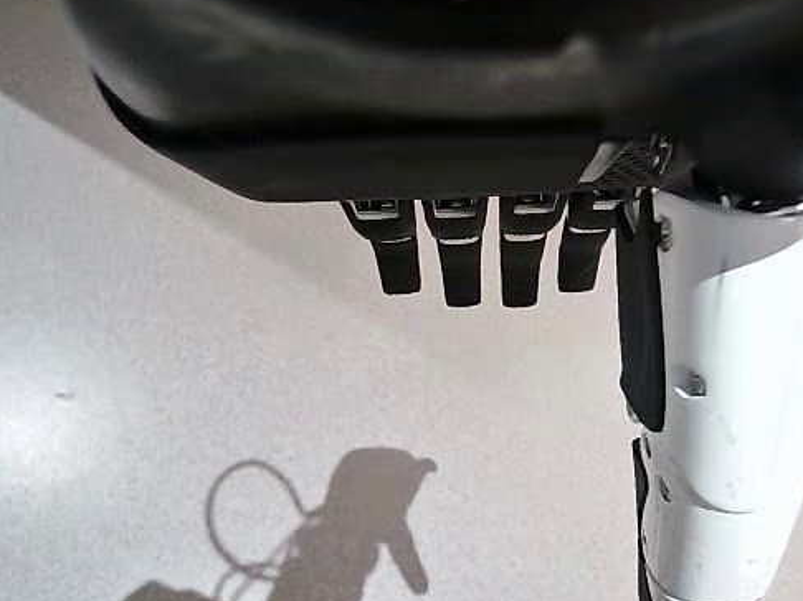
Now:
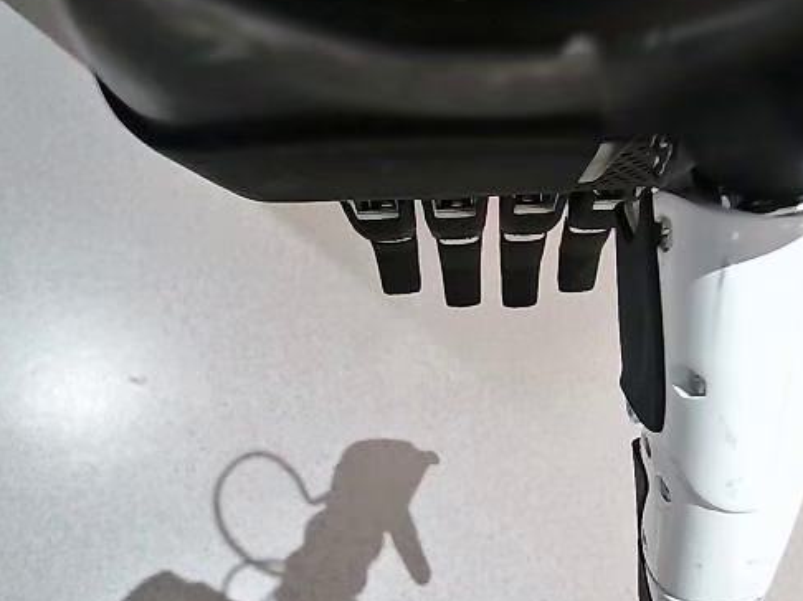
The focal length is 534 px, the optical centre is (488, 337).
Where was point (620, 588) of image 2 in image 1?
[586, 541]
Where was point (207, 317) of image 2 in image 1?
[134, 323]
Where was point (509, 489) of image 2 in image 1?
[468, 460]
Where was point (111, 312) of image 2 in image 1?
[29, 329]
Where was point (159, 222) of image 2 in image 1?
[71, 230]
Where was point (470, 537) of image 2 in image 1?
[433, 511]
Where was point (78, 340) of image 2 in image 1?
out of view
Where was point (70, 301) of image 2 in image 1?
out of view
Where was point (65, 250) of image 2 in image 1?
out of view
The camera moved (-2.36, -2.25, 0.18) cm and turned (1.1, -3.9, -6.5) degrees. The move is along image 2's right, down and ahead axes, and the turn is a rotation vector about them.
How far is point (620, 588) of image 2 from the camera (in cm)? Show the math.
Match in image 1: (586, 541)
Lens distortion: small
Without the rotation = (586, 541) rotated by (-1.1, 3.9, 6.5) degrees = (600, 568)
Parallax in x = 600 - 620 = -20 px
Pixels from centre = 600 - 488 = 112 px
Depth = (focal length * move right - pixels from centre * move ahead) / parallax = (534 * (-2.36) - 112 * 0.18) / (-20) = (-1260.24 - 20.16) / (-20) = -1280.4 / (-20) = 64.0 cm
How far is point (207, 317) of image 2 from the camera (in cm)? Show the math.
Match in image 1: (134, 323)
Lens distortion: small
Without the rotation = (134, 323) rotated by (-1.1, 3.9, 6.5) degrees = (187, 297)
Parallax in x = 187 - 207 = -20 px
Pixels from centre = 187 - 488 = -301 px
Depth = (focal length * move right - pixels from centre * move ahead) / parallax = (534 * (-2.36) - (-301) * 0.18) / (-20) = (-1260.24 - (-54.18)) / (-20) = -1206.06 / (-20) = 60.3 cm
